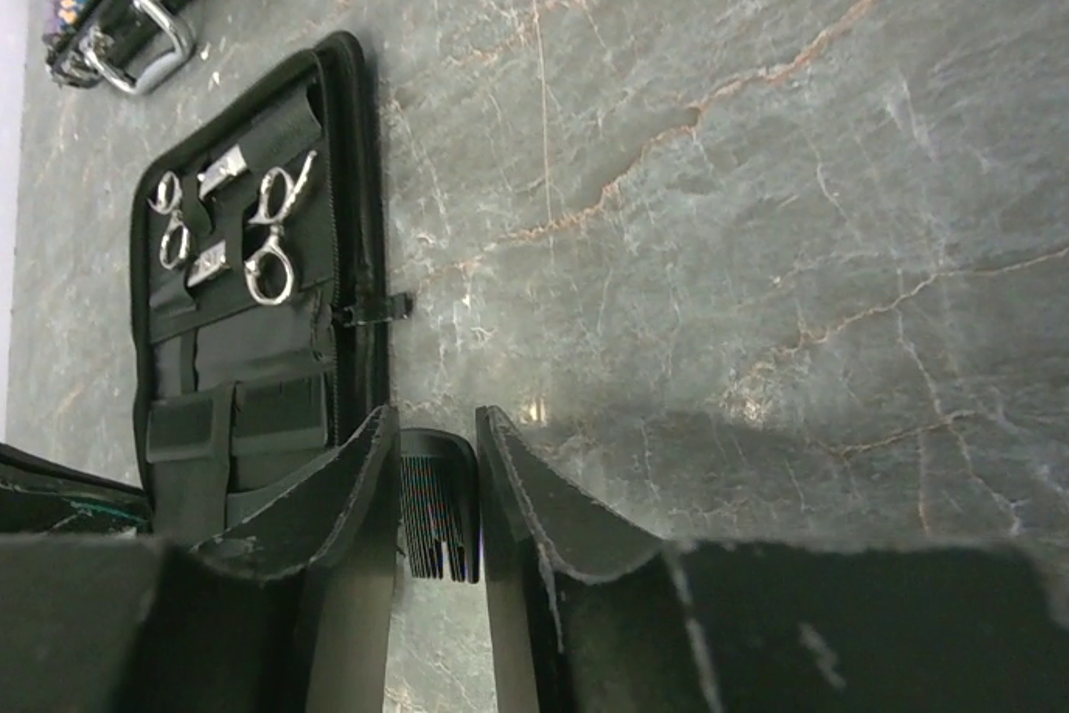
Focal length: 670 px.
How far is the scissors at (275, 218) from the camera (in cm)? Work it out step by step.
Real span ≈ 5.5 cm
Endpoints: (261, 305), (284, 170)
Span in pixels = √((284 − 261)² + (305 − 170)²) = 137 px
Distance from the camera = focal length × real span ÷ span in pixels = 670 × 5.5 ÷ 137 = 26.9 cm
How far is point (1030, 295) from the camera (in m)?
0.109
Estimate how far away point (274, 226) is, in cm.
26.9
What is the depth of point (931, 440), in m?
0.117
